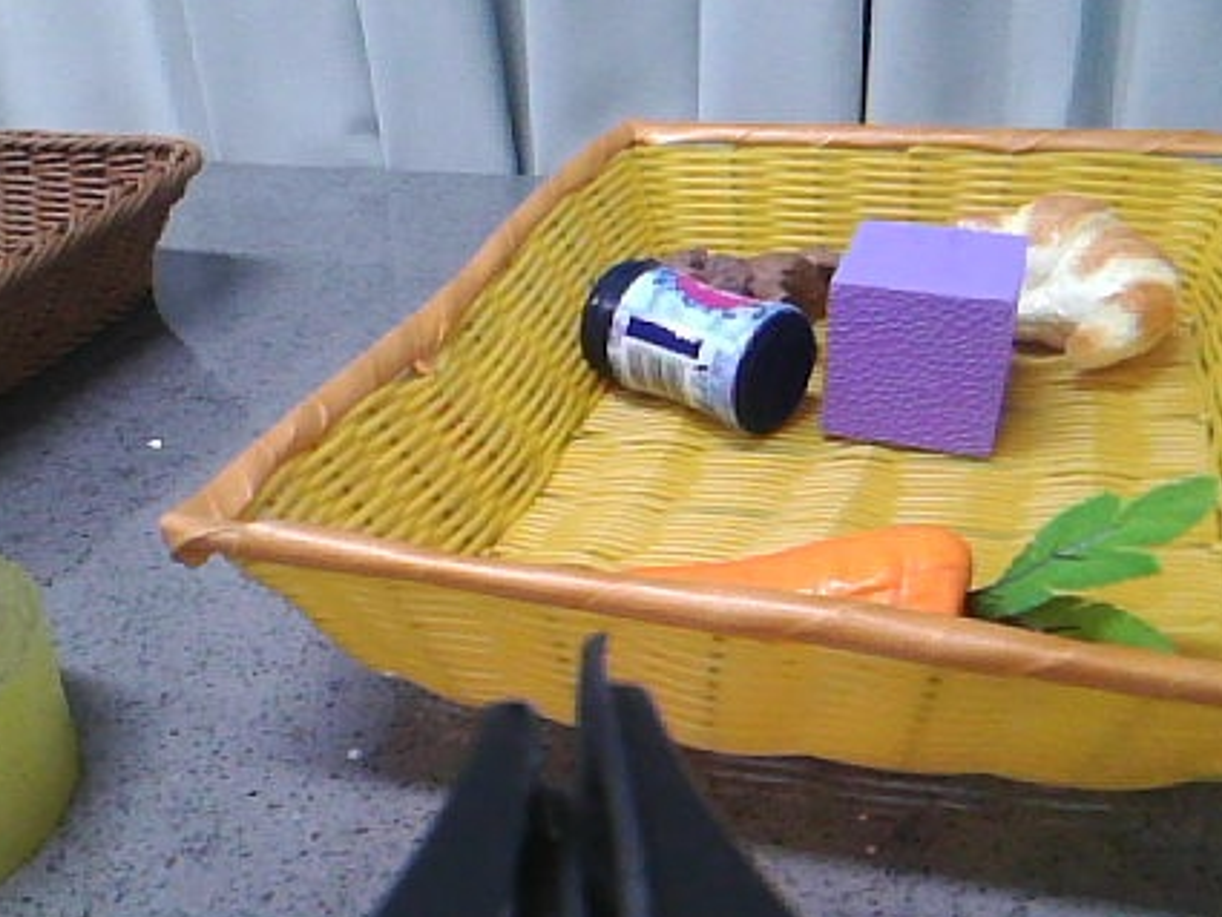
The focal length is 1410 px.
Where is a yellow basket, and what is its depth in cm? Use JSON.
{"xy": [452, 501], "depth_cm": 44.5}
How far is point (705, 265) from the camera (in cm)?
55.6
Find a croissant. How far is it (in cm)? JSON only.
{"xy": [1099, 300], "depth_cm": 51.5}
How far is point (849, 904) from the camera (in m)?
0.328
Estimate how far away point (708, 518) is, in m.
0.466
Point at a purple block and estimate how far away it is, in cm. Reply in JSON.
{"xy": [927, 294], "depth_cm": 46.5}
